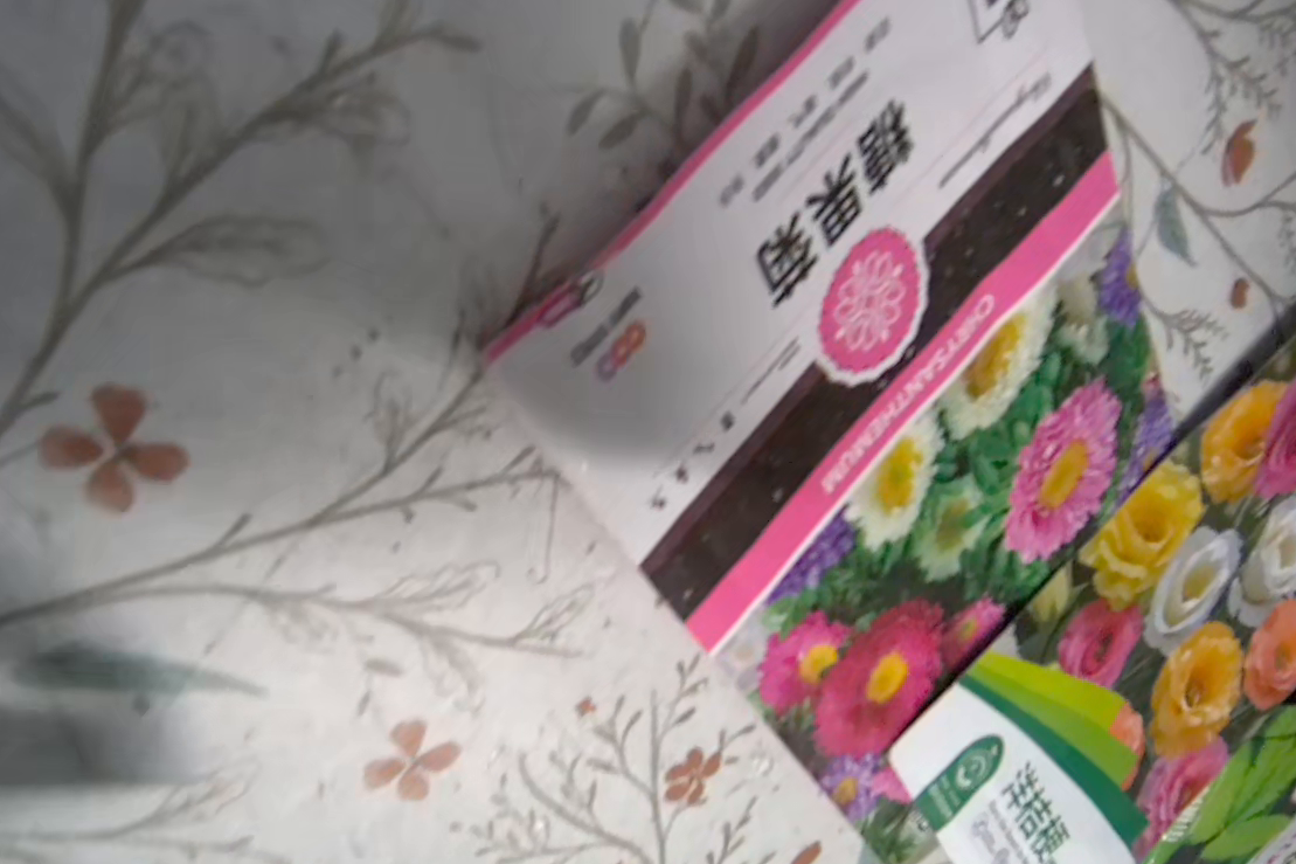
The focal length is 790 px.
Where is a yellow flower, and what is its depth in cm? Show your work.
Location: (1134, 550)
Endpoints: (1097, 591), (1196, 479)
Span in pixels = √((1196 - 1097)² + (591 - 479)²) = 149 px
Physical span ≈ 3.6 cm
Distance from the camera = focal length · physical span / span in pixels = 790 · 3.6 / 149 = 19.1 cm
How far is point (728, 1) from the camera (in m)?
0.106
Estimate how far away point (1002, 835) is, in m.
0.204
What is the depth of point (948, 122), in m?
0.126
